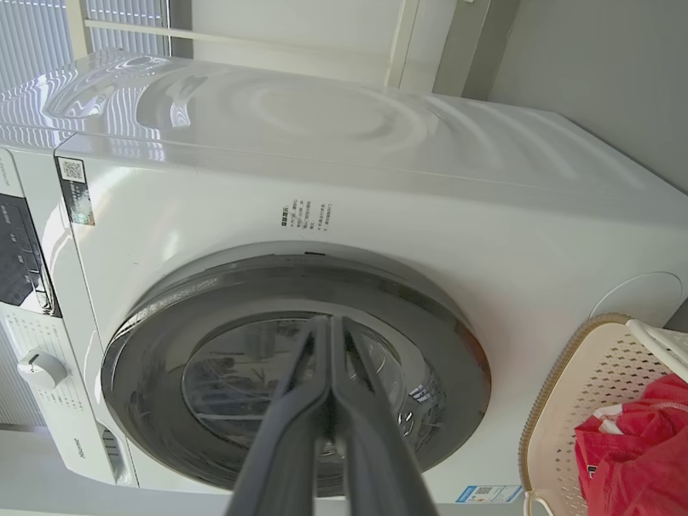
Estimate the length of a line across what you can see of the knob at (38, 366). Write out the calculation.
Physical size ≈ 5.4 cm
Edges: (27, 355), (57, 385)
Apparent size = √((57 - 27)² + (385 - 355)²) = 42 px
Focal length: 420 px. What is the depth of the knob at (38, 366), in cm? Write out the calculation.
Distance from the camera = focal length · physical size / apparent size = 420 · 5.4 / 42 = 54.0 cm
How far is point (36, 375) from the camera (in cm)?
53.2
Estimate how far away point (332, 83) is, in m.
0.700
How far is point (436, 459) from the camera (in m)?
0.579
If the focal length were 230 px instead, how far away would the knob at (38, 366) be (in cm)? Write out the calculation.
Distance from the camera = focal length · physical size / apparent size = 230 · 5.4 / 42 = 29.6 cm
